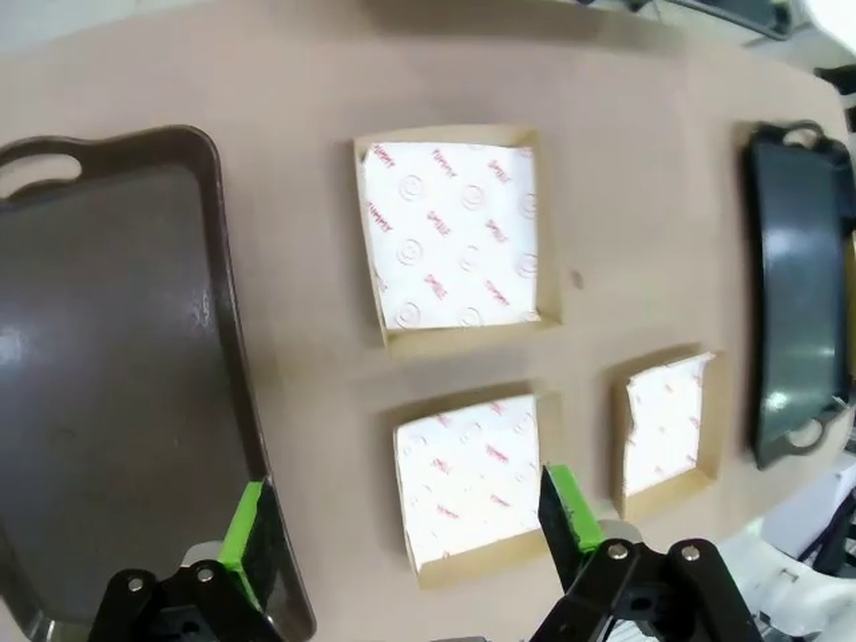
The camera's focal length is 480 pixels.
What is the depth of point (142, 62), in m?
0.262
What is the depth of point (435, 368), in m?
0.352
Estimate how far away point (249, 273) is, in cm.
30.7
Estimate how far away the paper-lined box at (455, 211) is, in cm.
34.0
